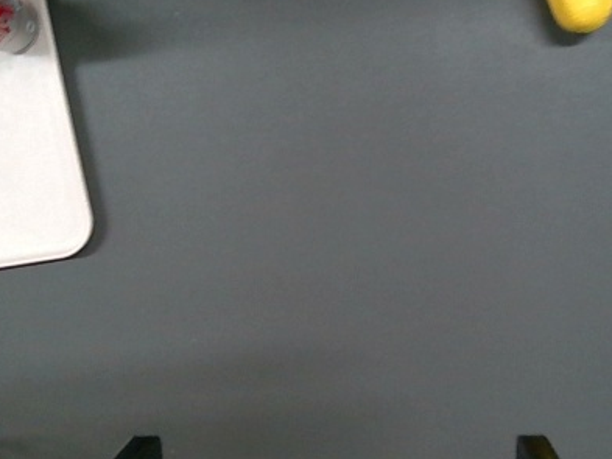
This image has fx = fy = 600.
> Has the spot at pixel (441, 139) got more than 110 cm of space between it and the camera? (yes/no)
No
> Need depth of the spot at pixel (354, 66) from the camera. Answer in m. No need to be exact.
0.52 m
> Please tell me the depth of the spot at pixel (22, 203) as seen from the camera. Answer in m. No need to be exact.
0.57 m
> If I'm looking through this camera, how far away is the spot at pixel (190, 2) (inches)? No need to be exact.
21 in
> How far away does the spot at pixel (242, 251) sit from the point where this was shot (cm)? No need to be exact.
55 cm
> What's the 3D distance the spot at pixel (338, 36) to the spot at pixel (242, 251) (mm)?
206 mm
